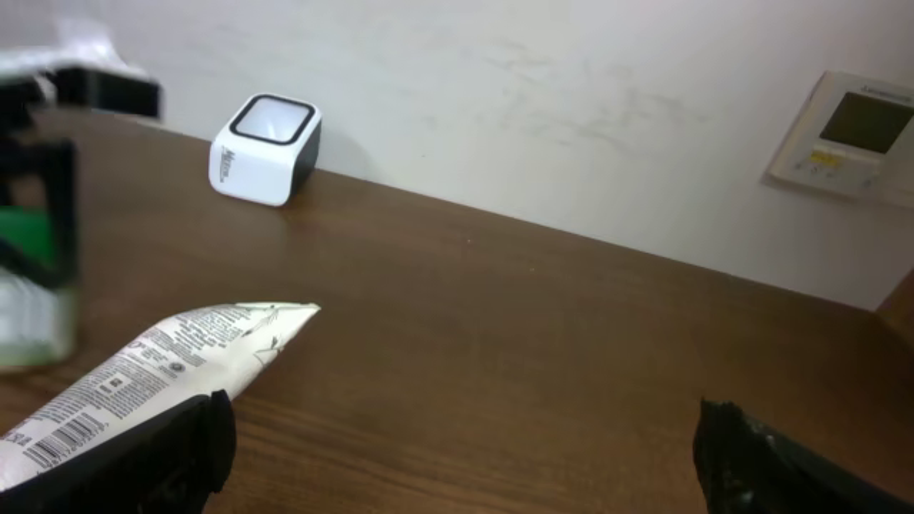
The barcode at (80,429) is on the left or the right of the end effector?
left
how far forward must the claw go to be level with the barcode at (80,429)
3.1 inches
